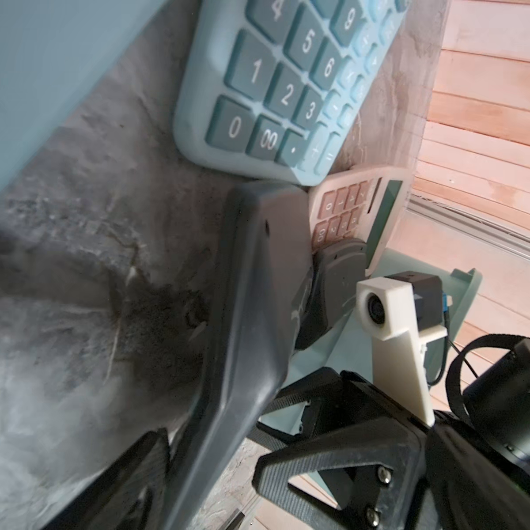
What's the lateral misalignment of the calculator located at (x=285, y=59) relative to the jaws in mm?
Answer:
Left 4 millimeters.
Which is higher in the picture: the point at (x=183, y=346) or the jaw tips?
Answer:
The point at (x=183, y=346).
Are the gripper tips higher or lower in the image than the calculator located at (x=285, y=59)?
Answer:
Lower.
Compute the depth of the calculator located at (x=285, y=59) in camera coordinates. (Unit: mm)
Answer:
~101 millimeters.
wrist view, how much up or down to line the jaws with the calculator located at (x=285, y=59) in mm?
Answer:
Up 103 millimeters.
